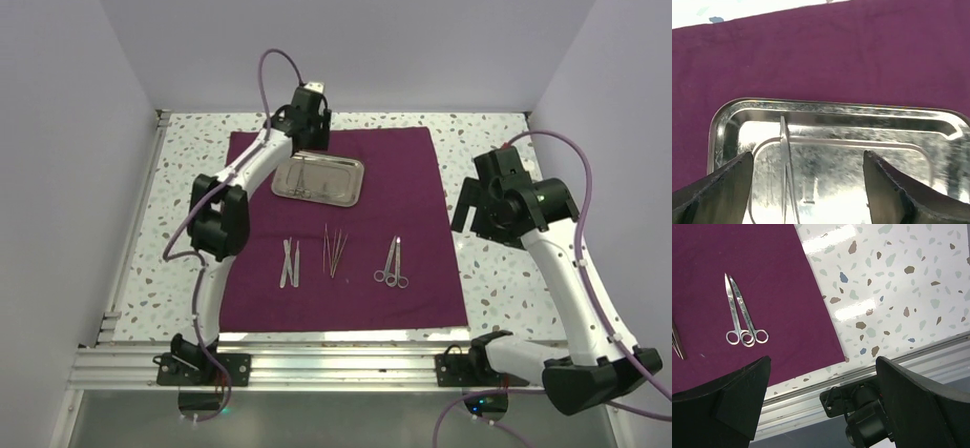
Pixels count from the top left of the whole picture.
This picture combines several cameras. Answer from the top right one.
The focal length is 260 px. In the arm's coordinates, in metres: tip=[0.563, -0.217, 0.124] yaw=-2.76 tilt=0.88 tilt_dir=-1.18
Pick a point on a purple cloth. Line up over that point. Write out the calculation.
Purple cloth: pixel (886, 49)
Spot straight below the gripper: (813, 141)
Offset right in the image ≈ 0.066 m
Offset up in the image ≈ 0.087 m
Image right, in the arm's axes = (cos(yaw), sin(yaw)) = (cos(-2.76), sin(-2.76)) = (-0.928, -0.372)
Image up, in the arm's axes = (-sin(yaw), cos(yaw)) = (0.372, -0.928)
Move = offset right × image right + offset up × image up = 0.066 × (-0.928, -0.372) + 0.087 × (0.372, -0.928) = (-0.029, -0.105) m
Goal = tip + move = (0.563, -0.217) + (-0.029, -0.105) = (0.534, -0.322) m
Length of the move = √((-0.029)² + (-0.105)²) = 0.109 m
Lined up to begin with (within 0.02 m)? 0.109 ≥ 0.02, so no
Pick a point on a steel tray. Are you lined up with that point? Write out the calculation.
Steel tray: pixel (953, 124)
Spot straight below the gripper: (813, 141)
Offset right in the image ≈ 0.129 m
Offset up in the image ≈ 0.016 m
Image right, in the arm's axes = (cos(yaw), sin(yaw)) = (cos(-2.76), sin(-2.76)) = (-0.928, -0.372)
Image up, in the arm's axes = (-sin(yaw), cos(yaw)) = (0.372, -0.928)
Move = offset right × image right + offset up × image up = 0.129 × (-0.928, -0.372) + 0.016 × (0.372, -0.928) = (-0.114, -0.063) m
Goal = tip + move = (0.563, -0.217) + (-0.114, -0.063) = (0.449, -0.280) m
Length of the move = √((-0.114)² + (-0.063)²) = 0.130 m
Lined up (within 0.02 m)? 0.130 ≥ 0.02, so no
